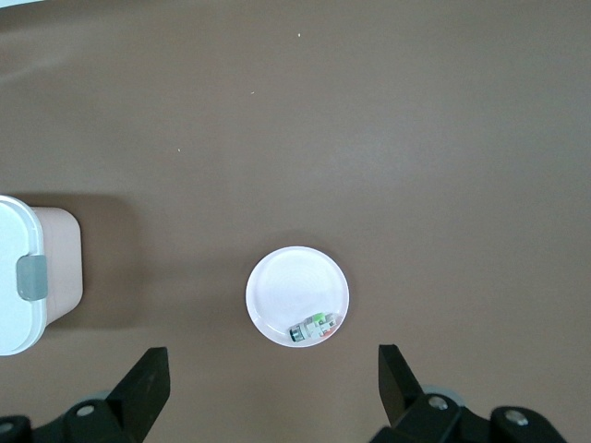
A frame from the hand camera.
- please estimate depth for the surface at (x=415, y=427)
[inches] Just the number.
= 4
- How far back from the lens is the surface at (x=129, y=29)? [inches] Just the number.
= 25
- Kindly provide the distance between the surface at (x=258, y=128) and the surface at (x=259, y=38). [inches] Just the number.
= 6
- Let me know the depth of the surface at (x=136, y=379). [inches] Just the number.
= 5
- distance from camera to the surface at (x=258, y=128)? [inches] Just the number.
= 25
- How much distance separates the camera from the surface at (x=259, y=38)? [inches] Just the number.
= 25
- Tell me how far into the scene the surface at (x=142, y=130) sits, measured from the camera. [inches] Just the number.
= 25
